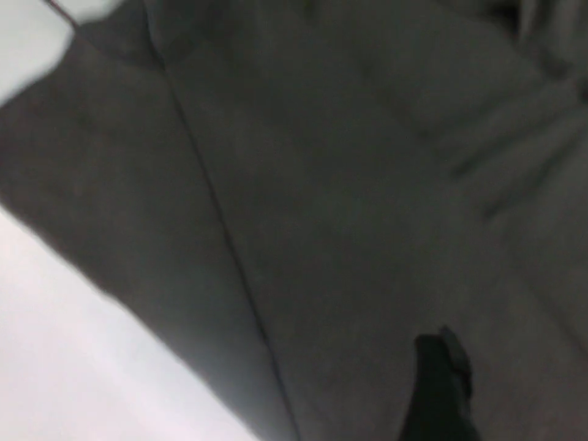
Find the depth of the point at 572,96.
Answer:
43.4 cm.
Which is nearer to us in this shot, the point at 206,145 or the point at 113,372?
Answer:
The point at 113,372.
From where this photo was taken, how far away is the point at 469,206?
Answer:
40.8 cm.
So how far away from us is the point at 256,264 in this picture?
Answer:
40.4 cm.
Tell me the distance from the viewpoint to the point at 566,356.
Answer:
36.0 cm.
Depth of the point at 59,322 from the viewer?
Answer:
40.6 cm.
